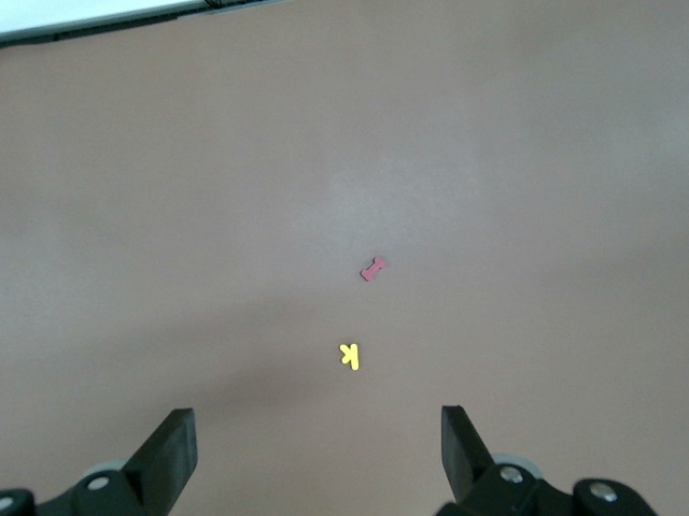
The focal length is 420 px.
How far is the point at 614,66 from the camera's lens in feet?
1.827

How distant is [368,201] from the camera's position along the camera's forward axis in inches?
20.99

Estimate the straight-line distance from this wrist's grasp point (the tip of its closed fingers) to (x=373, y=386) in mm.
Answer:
392

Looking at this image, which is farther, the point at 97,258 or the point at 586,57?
the point at 586,57

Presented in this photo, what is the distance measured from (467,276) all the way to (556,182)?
176mm

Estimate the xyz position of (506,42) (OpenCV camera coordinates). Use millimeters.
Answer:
(210, -286, 544)

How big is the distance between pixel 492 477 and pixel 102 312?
0.525 meters

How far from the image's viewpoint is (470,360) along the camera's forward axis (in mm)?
550

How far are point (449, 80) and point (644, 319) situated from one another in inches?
16.64

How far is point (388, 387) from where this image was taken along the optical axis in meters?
0.541

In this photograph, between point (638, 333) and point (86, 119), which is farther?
point (638, 333)

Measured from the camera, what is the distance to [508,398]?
1.822 feet

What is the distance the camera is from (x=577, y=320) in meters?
0.562

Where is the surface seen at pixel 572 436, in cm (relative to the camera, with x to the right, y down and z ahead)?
(30.8, 24.3, 56.4)

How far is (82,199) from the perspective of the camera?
0.501 meters

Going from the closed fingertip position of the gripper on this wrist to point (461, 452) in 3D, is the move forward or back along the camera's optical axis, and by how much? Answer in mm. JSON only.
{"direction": "back", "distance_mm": 43}

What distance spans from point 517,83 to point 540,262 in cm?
24.0

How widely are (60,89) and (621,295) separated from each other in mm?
768

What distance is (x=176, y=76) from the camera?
508mm

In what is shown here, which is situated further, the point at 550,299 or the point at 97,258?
the point at 550,299

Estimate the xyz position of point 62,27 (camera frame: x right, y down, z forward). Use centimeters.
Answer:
(-33.8, -27.7, 49.1)

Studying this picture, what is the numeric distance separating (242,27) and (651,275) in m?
0.635

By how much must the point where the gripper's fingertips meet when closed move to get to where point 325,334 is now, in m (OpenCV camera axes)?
(-0.016, 0.036, 0.368)

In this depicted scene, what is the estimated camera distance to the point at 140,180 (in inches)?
19.96

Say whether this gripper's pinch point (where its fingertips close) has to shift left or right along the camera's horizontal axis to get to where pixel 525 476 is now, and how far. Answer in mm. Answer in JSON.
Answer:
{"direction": "right", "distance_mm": 55}
